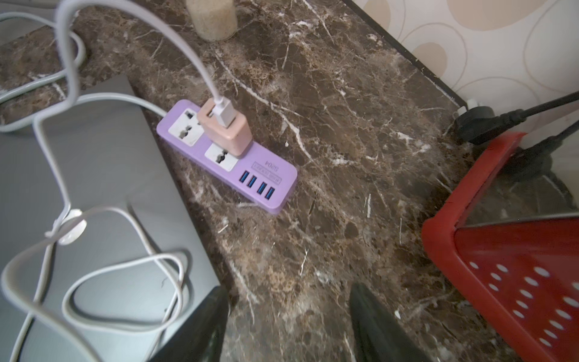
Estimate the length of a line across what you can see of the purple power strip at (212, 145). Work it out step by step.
Actual span: about 16.0 cm
Endpoints: (166, 115), (290, 195)
Apparent span = sqrt((290 - 166)^2 + (195 - 115)^2) = 148 px
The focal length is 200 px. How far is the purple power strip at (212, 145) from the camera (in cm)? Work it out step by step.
Distance from the camera = focal length * actual span / apparent span = 200 * 16.0 / 148 = 21.6 cm
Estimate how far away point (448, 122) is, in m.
0.269
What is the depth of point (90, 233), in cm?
20.3
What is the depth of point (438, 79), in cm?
30.5
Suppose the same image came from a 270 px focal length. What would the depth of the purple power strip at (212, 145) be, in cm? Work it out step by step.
Distance from the camera = focal length * actual span / apparent span = 270 * 16.0 / 148 = 29.2 cm
